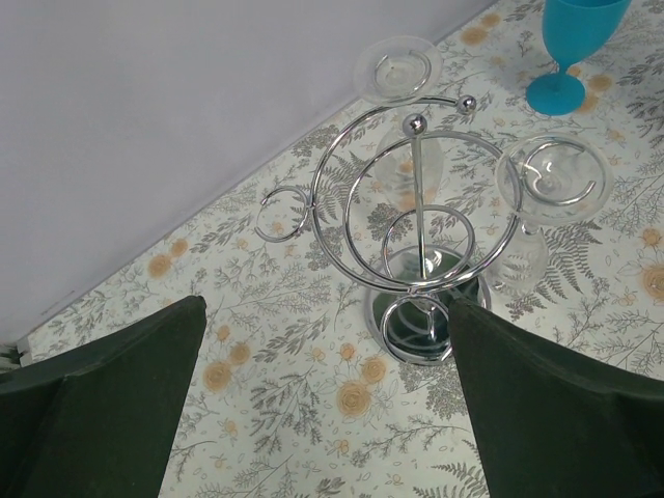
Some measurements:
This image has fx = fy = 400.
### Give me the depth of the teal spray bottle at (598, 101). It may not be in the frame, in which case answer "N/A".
N/A

### Need depth of point (165, 20) from the camera.
Maybe 42.1 centimetres.

### depth of point (560, 387)
7.8 centimetres.

